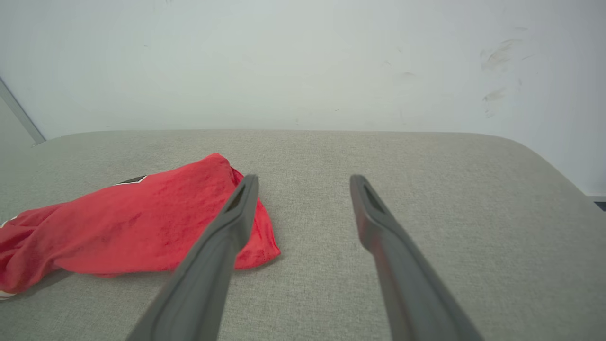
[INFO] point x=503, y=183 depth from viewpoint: 0.31 metres
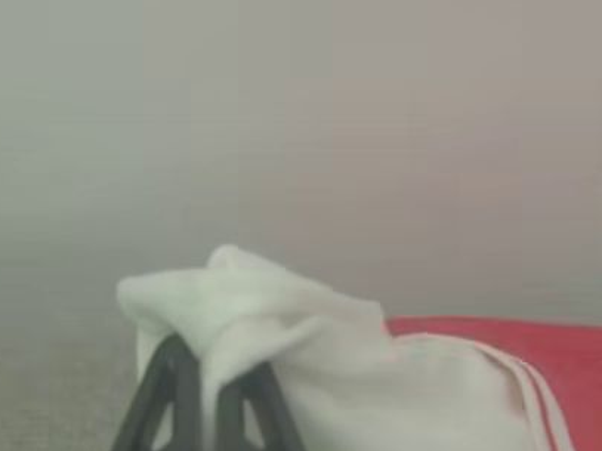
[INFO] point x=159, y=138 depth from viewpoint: 0.35 metres
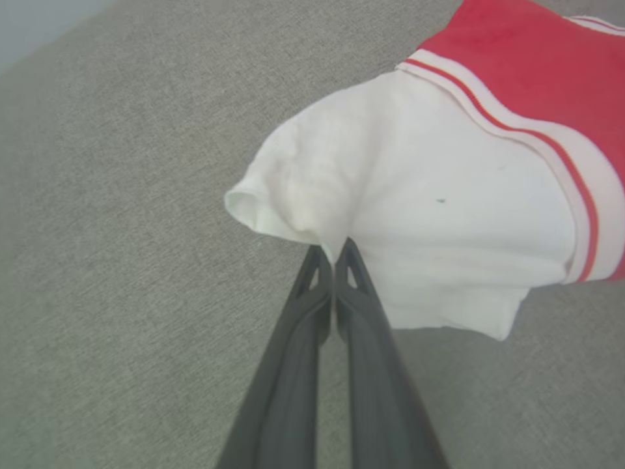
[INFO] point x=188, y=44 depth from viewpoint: 0.21 metres
